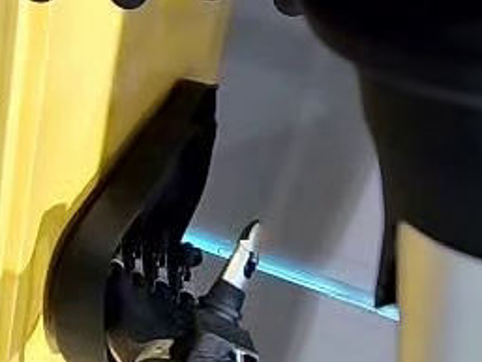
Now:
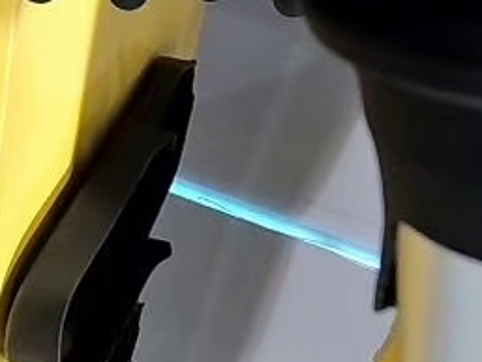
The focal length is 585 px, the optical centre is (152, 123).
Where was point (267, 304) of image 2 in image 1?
out of view
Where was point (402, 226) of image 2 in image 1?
on the gripper
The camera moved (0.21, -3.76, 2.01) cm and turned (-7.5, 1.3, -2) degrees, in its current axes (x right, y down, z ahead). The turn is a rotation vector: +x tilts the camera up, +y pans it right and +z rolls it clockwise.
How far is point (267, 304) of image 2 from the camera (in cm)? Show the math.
Match in image 1: out of view, so can't triangulate
Estimated depth ≈ 109.0 cm
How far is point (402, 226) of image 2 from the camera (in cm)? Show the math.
Match in image 1: it moves with the camera, so can't triangulate
Estimated depth ≈ 6.5 cm
